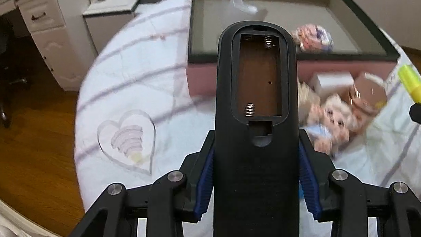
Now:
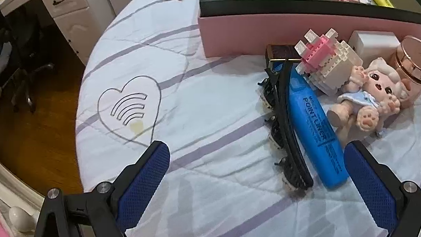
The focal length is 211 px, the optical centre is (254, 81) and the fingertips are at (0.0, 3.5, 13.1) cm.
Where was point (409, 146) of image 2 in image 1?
[362, 164]
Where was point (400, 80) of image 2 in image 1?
[351, 113]
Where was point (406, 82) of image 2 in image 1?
[357, 114]
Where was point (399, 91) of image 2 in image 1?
[350, 123]
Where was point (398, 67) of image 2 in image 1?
[350, 103]
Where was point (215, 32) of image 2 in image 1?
[198, 75]
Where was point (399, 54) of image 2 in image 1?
[351, 91]
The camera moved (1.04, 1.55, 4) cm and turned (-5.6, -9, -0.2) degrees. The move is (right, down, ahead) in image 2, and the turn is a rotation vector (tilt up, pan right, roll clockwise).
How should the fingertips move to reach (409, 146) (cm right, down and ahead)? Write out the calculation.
Same point in image 1: (362, 164)
Lens distortion: too large to triangulate
Depth ≈ 14.1 cm
Right of the camera ≈ 13.5 cm
Down from the camera ≈ 5.6 cm
From the fingertips = (right, down, depth) - fingertips = (13.5, 5.6, 14.1) - (0.0, 3.5, 13.1) = (13.5, 2.1, 1.0) cm
Is that point where the fingertips would close? no
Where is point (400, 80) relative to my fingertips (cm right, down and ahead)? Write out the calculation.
Same point in image 1: (351, 113)
Lens distortion: too large to triangulate
Depth ≈ 14.3 cm
Right of the camera ≈ 12.0 cm
Down from the camera ≈ -0.1 cm
From the fingertips = (right, down, depth) - fingertips = (12.0, -0.1, 14.3) - (0.0, 3.5, 13.1) = (12.0, -3.6, 1.2) cm
Is that point where the fingertips would close? no
